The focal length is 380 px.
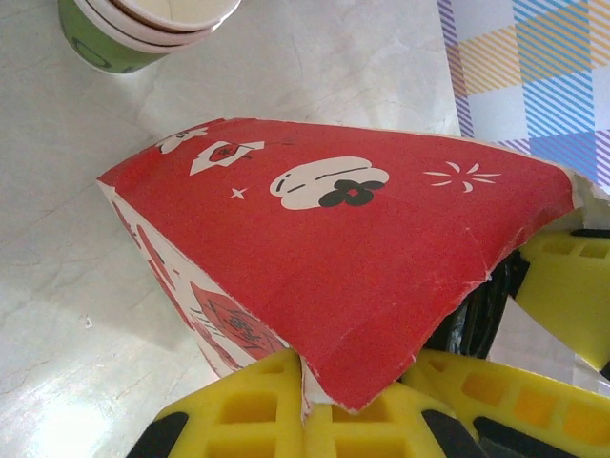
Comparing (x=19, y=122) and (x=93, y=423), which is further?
(x=93, y=423)

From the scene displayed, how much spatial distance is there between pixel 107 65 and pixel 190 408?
27.3cm

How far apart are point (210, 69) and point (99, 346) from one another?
0.26 meters

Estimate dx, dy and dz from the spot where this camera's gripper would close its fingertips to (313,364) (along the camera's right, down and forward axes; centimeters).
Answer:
(0.2, -0.9, -2.1)

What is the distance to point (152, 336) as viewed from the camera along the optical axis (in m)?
0.33

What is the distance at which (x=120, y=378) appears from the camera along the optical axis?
1.038 feet

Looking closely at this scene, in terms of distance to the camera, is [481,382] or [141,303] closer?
[481,382]

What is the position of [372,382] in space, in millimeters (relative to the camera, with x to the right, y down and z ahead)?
(13, 27, 67)

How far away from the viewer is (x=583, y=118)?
1.779 ft

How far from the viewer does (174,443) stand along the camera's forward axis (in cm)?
5.5

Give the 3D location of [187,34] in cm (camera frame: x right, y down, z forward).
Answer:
(-6.0, -10.5, 19.9)

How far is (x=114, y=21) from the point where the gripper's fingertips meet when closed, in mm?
197

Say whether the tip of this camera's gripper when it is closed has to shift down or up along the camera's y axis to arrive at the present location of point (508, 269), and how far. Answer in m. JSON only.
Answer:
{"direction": "up", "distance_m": 0.019}

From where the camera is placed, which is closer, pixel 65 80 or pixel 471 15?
pixel 65 80

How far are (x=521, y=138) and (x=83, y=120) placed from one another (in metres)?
0.63

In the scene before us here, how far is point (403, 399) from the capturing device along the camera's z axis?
67 mm

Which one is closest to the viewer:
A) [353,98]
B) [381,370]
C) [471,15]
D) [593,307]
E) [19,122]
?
[381,370]

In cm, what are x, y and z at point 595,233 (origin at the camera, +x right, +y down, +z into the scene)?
(11.8, 0.1, 14.8)

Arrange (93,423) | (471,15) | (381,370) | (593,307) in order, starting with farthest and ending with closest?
(471,15) > (93,423) > (593,307) > (381,370)

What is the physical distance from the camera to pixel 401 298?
0.08 meters

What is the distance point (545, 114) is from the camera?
57.4cm

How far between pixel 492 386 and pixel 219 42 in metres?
0.35

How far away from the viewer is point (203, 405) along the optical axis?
6.5cm

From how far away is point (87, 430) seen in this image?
0.30 metres

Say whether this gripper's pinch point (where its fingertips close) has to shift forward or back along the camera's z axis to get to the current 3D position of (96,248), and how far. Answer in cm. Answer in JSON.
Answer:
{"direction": "forward", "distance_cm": 20.5}

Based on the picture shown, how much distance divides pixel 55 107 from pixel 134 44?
0.366 feet
